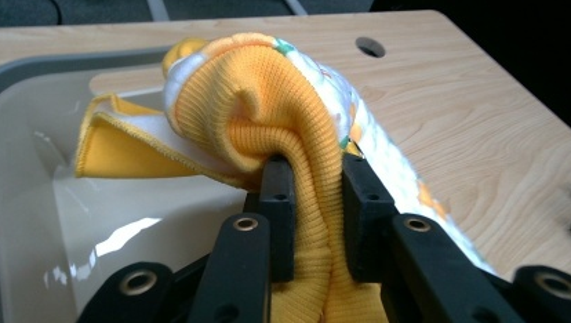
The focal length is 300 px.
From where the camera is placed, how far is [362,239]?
0.249 feet

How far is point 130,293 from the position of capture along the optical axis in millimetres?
53

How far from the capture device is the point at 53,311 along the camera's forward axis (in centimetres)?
15.9

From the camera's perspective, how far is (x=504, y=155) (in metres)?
0.39

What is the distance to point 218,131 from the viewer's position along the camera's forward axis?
0.290ft

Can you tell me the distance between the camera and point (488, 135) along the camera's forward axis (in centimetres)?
40.4

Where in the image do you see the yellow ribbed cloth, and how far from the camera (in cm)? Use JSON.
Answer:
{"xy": [268, 98], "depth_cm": 8.9}

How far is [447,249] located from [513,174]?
1.315 feet

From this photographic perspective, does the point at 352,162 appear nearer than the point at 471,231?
Yes

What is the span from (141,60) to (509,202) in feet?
1.32

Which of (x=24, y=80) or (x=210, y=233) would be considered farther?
(x=210, y=233)

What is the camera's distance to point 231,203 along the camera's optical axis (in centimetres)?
24.9

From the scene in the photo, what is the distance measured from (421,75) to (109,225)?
1.436 feet

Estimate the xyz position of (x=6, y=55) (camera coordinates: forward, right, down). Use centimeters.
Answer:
(26.8, -25.5, -9.6)

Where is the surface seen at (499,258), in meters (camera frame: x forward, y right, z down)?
(0.296, 0.212, 0.096)

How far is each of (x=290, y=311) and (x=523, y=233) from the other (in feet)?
1.16

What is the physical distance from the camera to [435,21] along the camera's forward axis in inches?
21.93

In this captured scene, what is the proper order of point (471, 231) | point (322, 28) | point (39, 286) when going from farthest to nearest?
point (322, 28), point (471, 231), point (39, 286)
